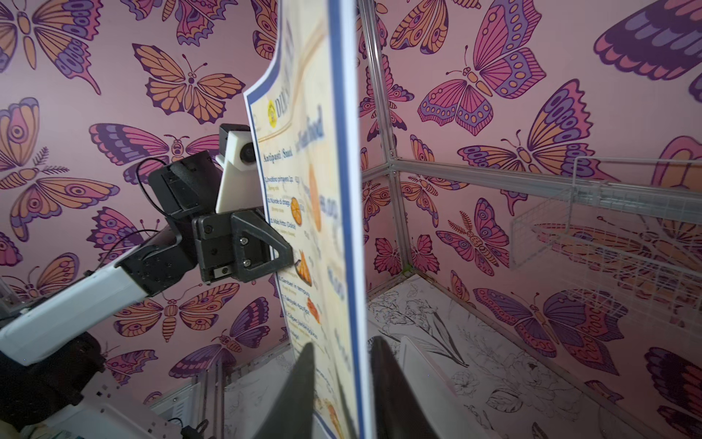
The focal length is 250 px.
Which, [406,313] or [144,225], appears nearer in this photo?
[144,225]

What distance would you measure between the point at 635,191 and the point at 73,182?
3.368 feet

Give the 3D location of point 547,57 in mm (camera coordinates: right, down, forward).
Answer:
(332, -240, 402)

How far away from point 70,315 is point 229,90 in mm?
542

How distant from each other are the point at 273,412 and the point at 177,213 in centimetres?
27.7

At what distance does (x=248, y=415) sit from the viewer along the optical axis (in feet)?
2.05

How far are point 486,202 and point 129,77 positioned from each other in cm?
86.5

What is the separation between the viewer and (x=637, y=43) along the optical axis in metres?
0.32

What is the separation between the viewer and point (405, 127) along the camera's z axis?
761 mm

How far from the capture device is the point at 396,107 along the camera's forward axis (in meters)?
0.76

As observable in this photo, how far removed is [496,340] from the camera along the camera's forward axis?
2.083 feet

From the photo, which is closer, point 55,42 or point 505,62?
point 505,62

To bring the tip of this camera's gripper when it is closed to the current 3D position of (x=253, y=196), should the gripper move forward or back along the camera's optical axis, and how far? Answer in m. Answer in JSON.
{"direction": "forward", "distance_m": 0.156}

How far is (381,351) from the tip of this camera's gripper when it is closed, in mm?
18

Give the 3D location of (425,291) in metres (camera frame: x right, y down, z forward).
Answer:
(0.275, 0.243, 0.846)

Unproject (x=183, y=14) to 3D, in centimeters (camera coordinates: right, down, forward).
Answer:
(-37.1, -42.9, 56.6)

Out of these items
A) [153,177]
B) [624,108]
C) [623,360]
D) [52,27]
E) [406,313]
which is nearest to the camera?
[153,177]

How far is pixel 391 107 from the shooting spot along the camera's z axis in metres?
0.78

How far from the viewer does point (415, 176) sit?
798 mm

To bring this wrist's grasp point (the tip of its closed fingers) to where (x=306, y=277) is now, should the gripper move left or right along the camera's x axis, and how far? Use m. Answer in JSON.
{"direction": "left", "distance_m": 0.030}

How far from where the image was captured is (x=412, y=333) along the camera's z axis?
0.72 m

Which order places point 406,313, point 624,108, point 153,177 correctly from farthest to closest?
point 406,313 → point 624,108 → point 153,177

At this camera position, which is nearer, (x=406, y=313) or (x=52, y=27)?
(x=52, y=27)

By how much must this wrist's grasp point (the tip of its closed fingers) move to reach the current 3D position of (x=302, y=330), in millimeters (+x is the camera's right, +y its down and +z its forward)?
(-38, 44, 121)

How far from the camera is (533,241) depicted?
0.53m

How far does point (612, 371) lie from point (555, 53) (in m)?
0.55

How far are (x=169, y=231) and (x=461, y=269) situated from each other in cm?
74.6
